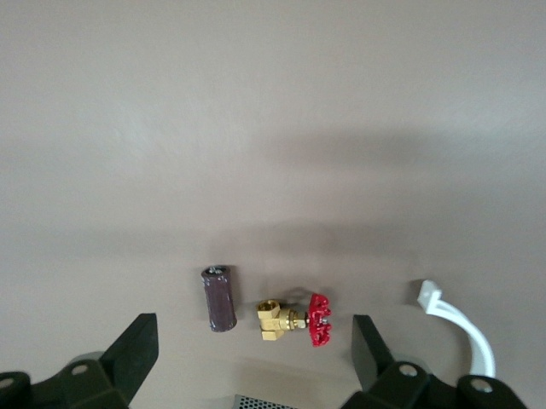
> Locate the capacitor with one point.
(219,298)
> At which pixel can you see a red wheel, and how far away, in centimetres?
(319,320), 31.7 centimetres
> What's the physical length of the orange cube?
I'd need a view that shows the orange cube, and this one doesn't.
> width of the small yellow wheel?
This photo doesn't show any small yellow wheel.
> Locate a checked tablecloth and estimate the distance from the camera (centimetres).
I can't see the checked tablecloth here.
